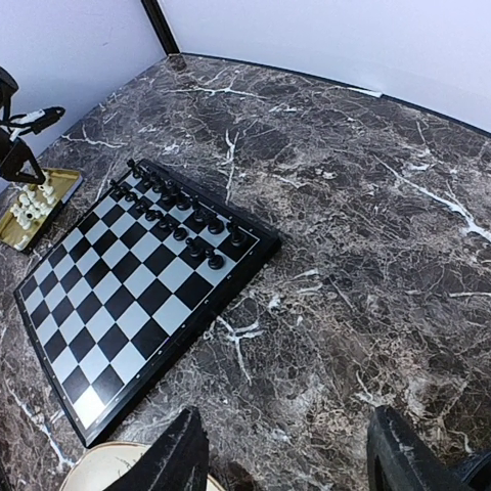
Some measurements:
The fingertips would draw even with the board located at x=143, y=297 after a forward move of 21.9 cm.
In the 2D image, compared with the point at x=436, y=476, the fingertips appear higher.
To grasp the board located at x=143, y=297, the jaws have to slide left.
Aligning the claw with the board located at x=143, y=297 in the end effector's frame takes 14.7 cm left and 10.4 cm down.
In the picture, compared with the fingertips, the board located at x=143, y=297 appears higher.
